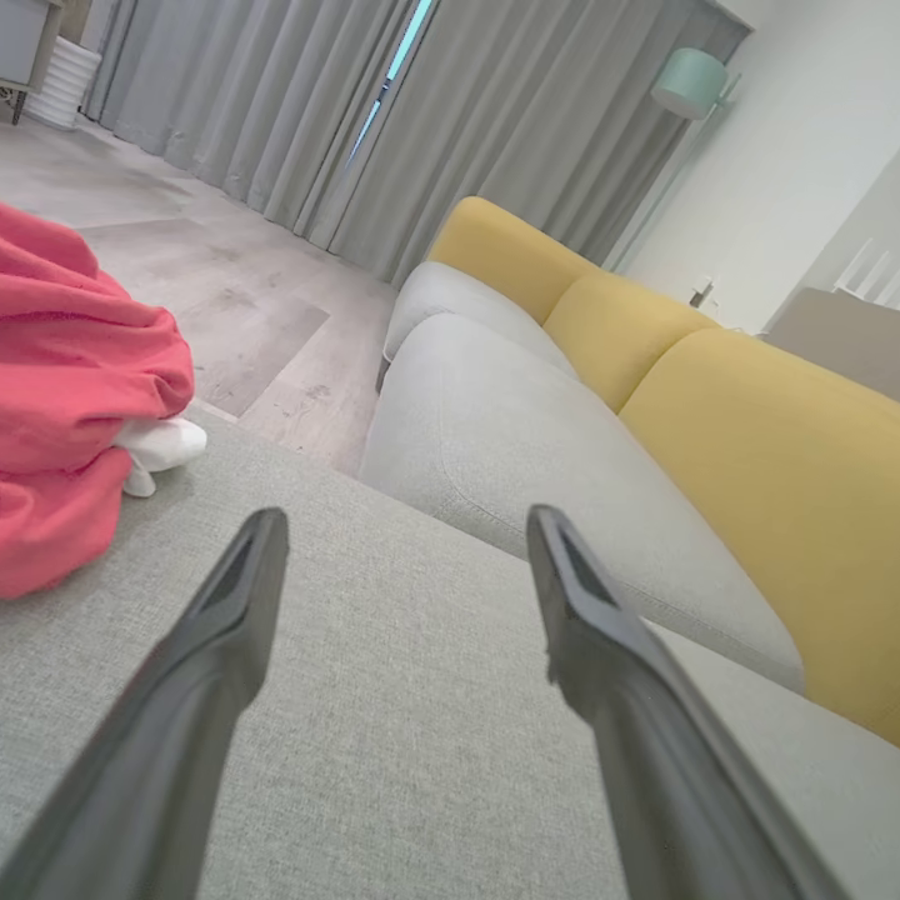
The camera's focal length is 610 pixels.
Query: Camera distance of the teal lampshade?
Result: 2.72 m
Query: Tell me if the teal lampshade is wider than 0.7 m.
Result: no
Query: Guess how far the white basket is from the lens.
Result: 2.54 m
